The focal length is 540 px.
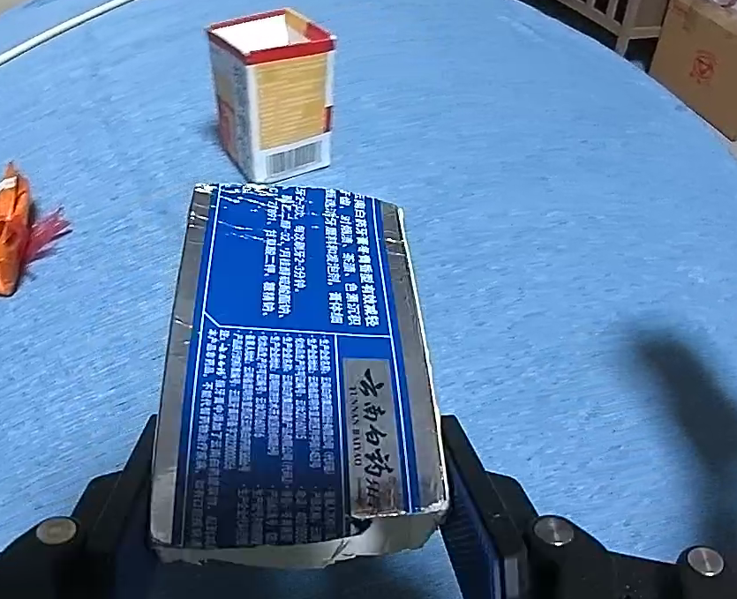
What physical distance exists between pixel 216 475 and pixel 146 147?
0.265 meters

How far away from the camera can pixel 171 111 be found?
1.068 ft

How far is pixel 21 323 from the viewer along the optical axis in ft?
0.700

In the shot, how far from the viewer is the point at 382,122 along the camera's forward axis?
0.326m

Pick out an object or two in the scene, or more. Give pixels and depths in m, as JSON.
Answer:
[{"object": "round blue-clothed bench", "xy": [564, 213], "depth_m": 0.285}, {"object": "flattened blue-and-silver cardboard box", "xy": [294, 363], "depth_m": 0.107}]

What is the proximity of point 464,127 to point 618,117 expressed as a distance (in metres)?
0.134

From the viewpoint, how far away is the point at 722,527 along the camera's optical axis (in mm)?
177

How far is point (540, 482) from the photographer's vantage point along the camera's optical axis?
7.48 inches

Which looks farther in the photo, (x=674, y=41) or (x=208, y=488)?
(x=674, y=41)

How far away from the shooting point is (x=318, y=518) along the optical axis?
90 millimetres

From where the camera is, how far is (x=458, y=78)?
37.5cm

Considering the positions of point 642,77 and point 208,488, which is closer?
point 208,488

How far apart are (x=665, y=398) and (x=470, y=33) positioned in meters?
0.354

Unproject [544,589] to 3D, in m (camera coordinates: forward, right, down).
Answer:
(0.072, 0.028, 0.044)

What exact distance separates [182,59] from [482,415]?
0.344m

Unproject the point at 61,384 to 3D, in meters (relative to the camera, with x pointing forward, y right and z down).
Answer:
(0.197, -0.126, 0.036)

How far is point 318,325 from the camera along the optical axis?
0.114 m

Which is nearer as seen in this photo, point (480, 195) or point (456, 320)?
point (456, 320)
